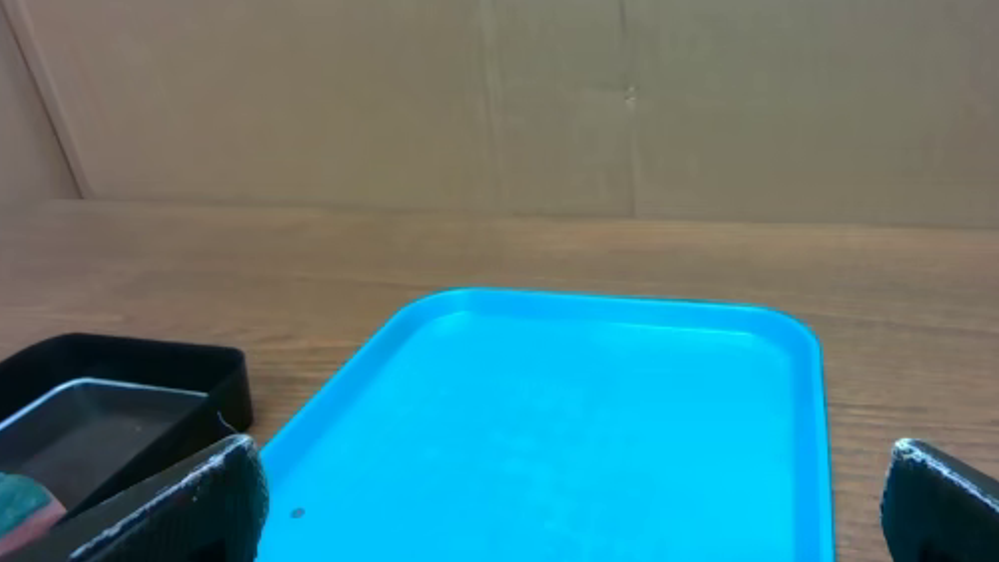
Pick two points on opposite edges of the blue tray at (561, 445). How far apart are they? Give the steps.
True span ~ 30.5 cm
Edge pixels: (270, 443), (826, 443)
Apparent span = 826 - 270 = 556 px
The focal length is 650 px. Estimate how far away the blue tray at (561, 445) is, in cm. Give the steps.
Depth = focal length * true span / apparent span = 650 * 30.5 / 556 = 35.7 cm
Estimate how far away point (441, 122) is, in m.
0.685
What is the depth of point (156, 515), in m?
0.071
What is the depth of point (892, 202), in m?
0.565
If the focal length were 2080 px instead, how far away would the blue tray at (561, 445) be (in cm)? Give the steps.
Depth = focal length * true span / apparent span = 2080 * 30.5 / 556 = 114.1 cm
